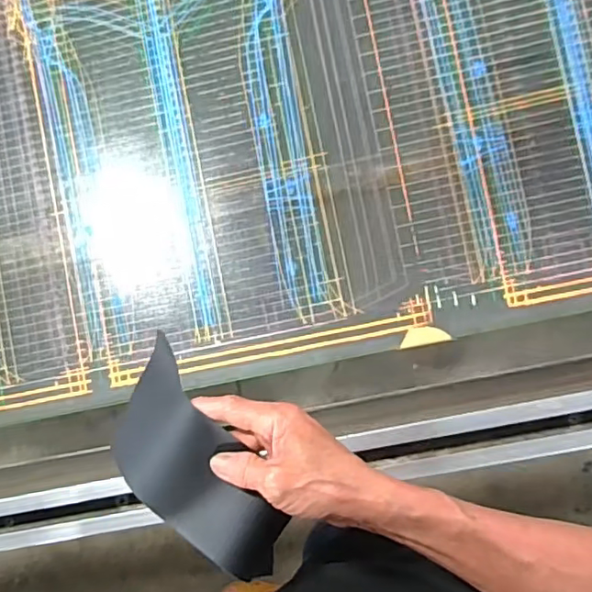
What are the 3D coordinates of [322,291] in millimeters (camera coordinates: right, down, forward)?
(23, -1, 569)

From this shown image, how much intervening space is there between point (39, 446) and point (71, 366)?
32.42 inches

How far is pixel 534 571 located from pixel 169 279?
39.6 centimetres

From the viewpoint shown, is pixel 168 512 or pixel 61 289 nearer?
pixel 168 512

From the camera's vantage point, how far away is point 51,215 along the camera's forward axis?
0.585 meters

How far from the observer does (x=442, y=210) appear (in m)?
0.580

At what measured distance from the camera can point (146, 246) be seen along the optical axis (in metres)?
0.575

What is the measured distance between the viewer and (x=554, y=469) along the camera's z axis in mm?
1183

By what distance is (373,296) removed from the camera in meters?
0.568

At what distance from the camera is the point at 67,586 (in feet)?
3.772

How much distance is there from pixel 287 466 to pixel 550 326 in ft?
3.349

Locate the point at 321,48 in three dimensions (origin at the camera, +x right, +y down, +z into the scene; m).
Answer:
(0.021, -0.236, 0.610)

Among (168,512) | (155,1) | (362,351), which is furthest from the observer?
(155,1)

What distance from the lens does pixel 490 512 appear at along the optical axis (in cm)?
36.8

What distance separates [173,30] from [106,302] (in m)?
0.279

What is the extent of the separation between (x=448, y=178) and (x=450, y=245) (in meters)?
0.065

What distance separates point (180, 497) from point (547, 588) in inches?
9.66

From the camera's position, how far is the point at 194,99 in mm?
602

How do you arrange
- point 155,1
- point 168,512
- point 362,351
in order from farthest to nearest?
point 155,1 > point 362,351 > point 168,512

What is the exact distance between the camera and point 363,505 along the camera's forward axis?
14.15 inches

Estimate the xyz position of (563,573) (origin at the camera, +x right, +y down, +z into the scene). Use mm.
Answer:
(163, 171, 350)

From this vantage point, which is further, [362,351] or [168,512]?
[362,351]
